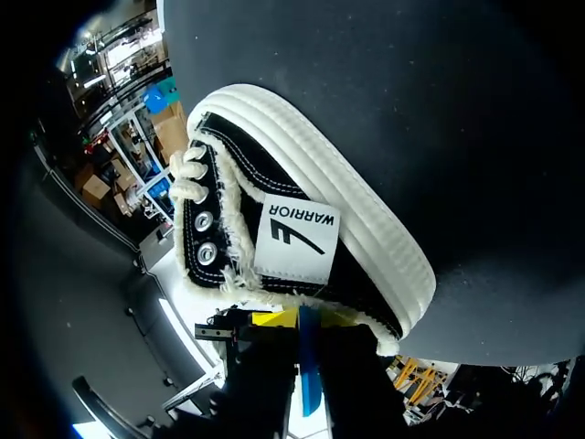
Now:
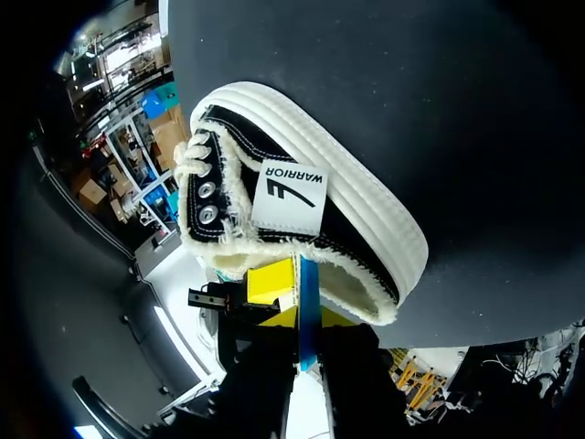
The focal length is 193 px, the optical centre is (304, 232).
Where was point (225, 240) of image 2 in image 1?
[226, 290]
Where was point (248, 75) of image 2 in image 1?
[248, 77]
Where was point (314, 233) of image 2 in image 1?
[323, 282]
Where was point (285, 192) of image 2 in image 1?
[291, 236]
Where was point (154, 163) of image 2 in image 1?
[157, 156]
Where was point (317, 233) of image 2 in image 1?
[326, 282]
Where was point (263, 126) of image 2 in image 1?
[265, 145]
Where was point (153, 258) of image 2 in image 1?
[157, 250]
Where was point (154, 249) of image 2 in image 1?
[159, 241]
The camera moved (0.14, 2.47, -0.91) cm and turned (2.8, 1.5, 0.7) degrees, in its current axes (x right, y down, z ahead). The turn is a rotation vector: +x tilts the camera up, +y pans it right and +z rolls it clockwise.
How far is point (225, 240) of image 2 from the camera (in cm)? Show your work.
In image 1: (226, 290)
Lens distortion: too large to triangulate
Depth ≈ 8.6 cm
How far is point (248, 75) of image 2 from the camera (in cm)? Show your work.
In image 1: (248, 77)
Lens distortion: too large to triangulate
Depth ≈ 12.2 cm
